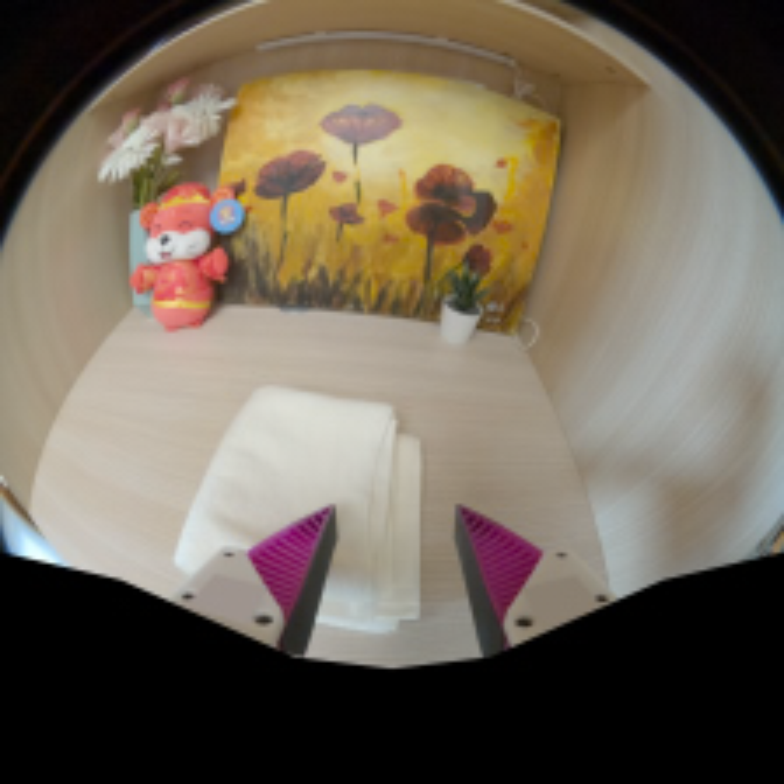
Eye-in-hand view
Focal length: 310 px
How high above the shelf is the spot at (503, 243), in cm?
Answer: Approximately 14.6cm
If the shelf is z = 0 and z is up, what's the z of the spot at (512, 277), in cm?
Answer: Approximately 9.8cm
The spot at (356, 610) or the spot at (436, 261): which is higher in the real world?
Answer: The spot at (436, 261)
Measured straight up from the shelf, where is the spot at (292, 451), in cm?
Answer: Approximately 4.8cm
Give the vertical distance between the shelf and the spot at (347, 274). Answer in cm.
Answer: Approximately 6.3cm
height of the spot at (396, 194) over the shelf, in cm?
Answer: Approximately 18.6cm
